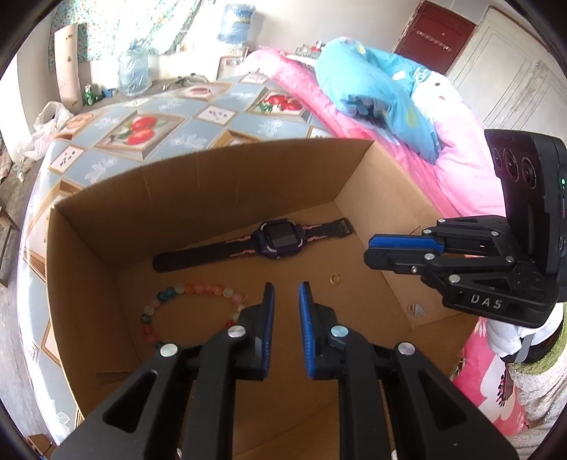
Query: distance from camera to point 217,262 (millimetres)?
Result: Approximately 205 millimetres.
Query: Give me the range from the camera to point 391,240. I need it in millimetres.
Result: Approximately 148 millimetres.
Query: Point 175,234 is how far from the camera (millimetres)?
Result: Approximately 174 millimetres.
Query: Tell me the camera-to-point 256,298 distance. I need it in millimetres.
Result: Approximately 200 millimetres.
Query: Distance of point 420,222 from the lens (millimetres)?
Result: Approximately 189 millimetres.
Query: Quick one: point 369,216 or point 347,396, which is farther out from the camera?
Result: Point 369,216.
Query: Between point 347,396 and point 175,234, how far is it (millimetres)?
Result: Approximately 175 millimetres.
